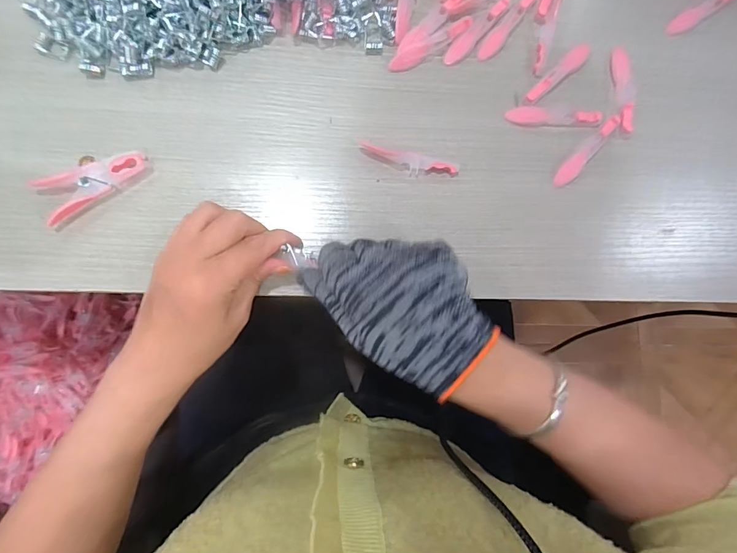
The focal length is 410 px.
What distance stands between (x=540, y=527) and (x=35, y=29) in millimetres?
487

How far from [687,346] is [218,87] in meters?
1.367

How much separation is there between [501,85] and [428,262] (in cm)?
18.5

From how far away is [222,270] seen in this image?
0.823ft

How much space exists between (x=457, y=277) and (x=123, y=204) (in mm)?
248

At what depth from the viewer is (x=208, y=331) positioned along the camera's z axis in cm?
25.9

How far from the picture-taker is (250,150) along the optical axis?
0.316m

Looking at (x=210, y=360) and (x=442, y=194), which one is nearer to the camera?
(x=210, y=360)

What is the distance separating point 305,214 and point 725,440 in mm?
1406

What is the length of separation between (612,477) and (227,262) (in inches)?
11.40

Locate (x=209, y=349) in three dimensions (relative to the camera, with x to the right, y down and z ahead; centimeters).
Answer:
(-10.4, 4.7, 26.9)

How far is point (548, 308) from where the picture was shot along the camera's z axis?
1.117 metres

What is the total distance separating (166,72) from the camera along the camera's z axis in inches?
12.29

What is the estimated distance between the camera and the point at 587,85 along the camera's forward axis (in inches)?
13.33

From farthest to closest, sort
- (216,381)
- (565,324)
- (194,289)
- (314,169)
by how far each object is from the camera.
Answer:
(565,324) → (216,381) → (314,169) → (194,289)

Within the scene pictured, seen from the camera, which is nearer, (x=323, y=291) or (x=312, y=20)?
(x=323, y=291)

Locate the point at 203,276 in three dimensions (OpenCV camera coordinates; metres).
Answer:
(-0.099, -0.001, 0.244)

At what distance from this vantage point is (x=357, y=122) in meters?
0.321

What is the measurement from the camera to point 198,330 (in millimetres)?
253

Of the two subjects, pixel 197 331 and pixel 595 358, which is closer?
pixel 197 331

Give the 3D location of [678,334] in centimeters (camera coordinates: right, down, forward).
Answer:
(87.8, 16.2, 116.2)

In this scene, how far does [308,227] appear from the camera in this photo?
31.2 cm

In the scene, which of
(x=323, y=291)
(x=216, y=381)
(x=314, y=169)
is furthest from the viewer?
(x=216, y=381)
